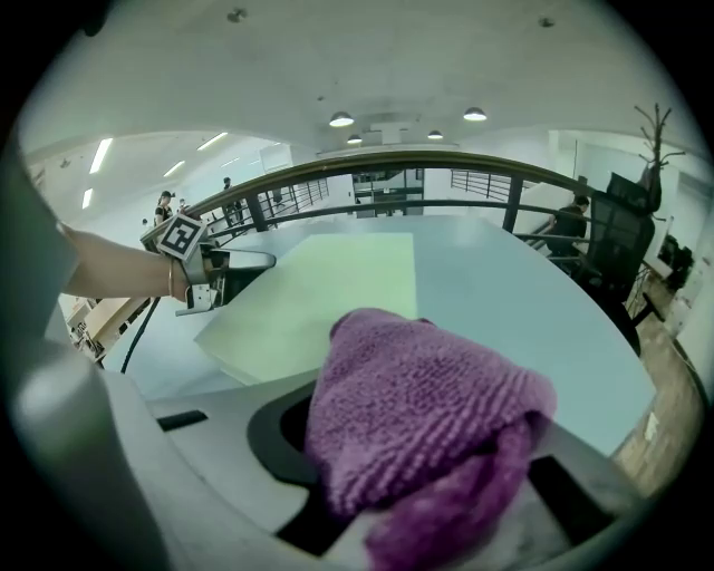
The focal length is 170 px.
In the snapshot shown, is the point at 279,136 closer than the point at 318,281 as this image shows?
No

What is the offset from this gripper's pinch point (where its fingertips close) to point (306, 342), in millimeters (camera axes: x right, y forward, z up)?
(-39, 40, -3)

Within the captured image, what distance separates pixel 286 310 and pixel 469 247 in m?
0.47

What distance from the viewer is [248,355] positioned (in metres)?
0.14

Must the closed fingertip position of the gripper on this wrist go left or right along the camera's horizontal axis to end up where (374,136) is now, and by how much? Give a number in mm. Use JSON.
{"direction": "right", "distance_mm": 692}

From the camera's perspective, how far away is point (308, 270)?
0.24 meters

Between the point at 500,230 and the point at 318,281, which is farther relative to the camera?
the point at 500,230

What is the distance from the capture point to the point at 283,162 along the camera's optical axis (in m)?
4.56

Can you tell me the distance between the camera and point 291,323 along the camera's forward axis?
15.9cm

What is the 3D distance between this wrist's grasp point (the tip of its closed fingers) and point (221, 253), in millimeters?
256

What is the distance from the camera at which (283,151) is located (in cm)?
431.6

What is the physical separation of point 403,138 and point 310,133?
3.37 metres

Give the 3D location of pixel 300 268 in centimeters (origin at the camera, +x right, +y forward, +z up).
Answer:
(-8.5, 25.1, 2.2)

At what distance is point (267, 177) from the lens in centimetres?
70.3

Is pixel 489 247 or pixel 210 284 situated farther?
pixel 489 247

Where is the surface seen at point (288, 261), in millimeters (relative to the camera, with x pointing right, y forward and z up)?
(-115, 275, 35)

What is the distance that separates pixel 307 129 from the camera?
12.533ft

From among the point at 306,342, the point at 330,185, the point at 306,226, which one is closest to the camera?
the point at 306,342

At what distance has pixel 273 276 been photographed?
0.809ft

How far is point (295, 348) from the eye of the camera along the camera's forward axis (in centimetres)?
14.3

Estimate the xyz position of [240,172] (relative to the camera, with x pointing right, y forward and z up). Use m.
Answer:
(-3.831, 4.347, 3.654)

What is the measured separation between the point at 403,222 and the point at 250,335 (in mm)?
621

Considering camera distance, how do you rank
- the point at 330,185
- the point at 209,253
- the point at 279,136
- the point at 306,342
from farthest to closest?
1. the point at 330,185
2. the point at 279,136
3. the point at 209,253
4. the point at 306,342

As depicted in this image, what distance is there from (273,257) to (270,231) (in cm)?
61.3

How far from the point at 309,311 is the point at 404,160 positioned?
76.2 cm

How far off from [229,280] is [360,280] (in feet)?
0.75
